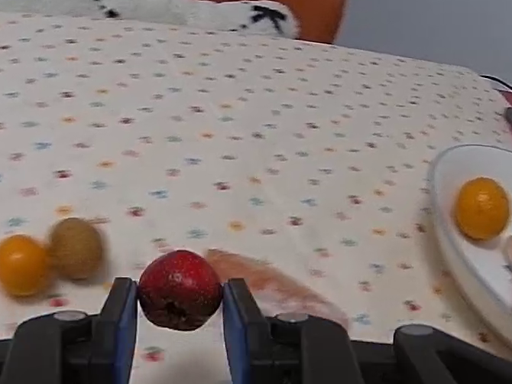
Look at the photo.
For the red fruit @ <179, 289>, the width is 2.3 cm.
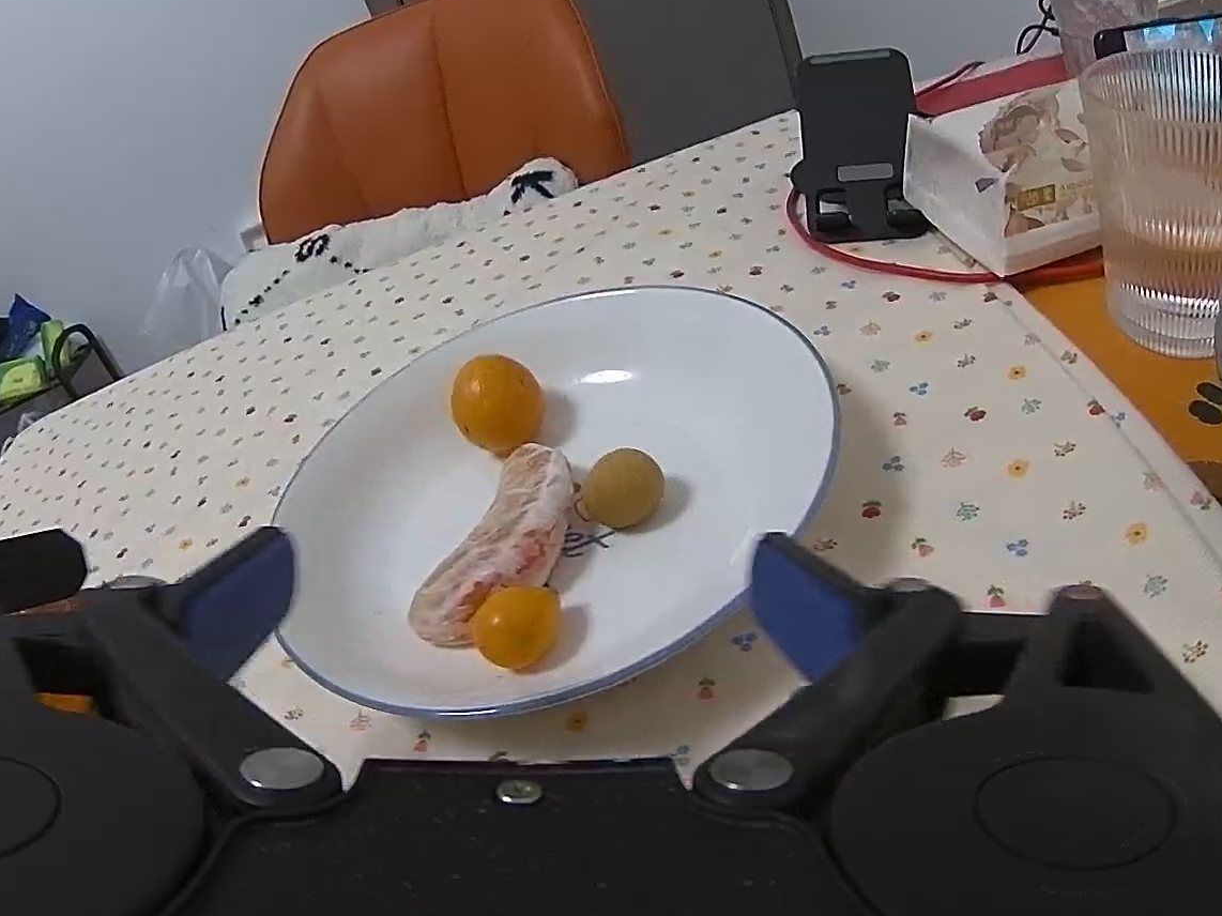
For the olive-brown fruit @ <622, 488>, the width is 2.7 cm.
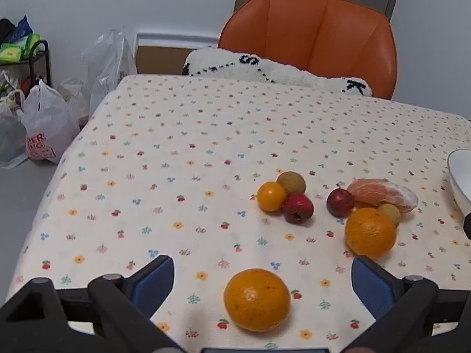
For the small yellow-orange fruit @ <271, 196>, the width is 2.4 cm.
